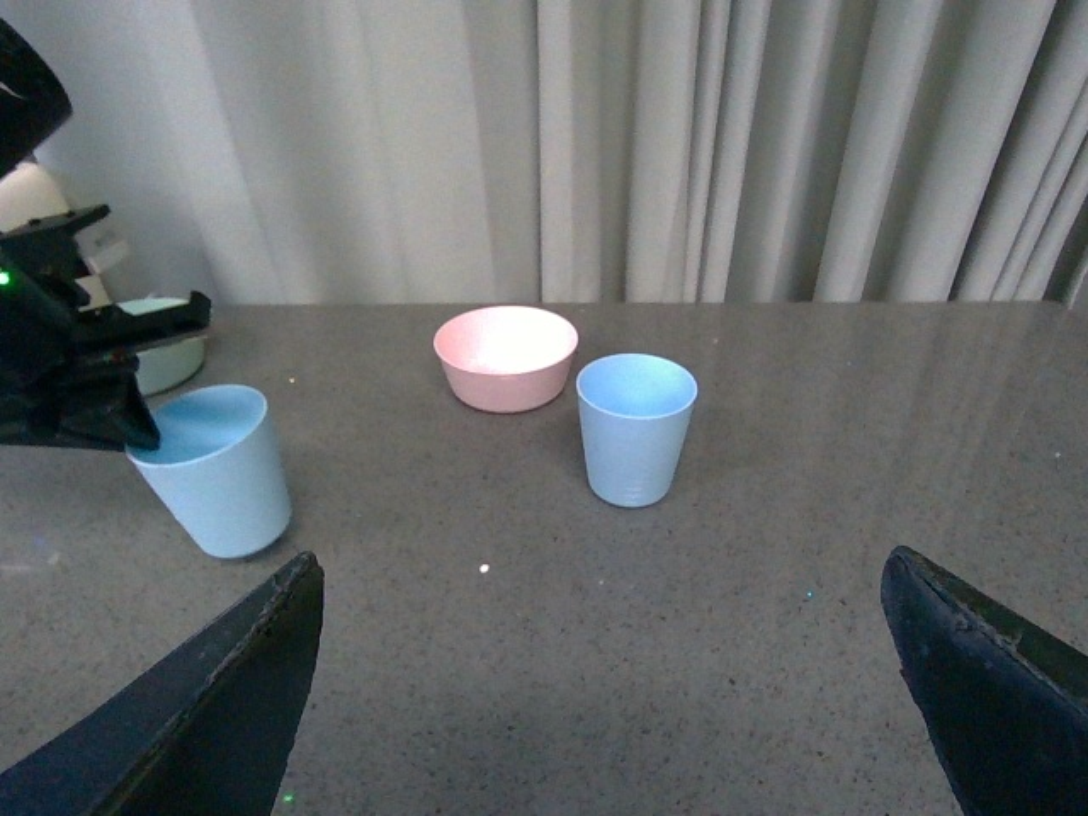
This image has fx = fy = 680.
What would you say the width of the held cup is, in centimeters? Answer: Around 7.3 centimetres
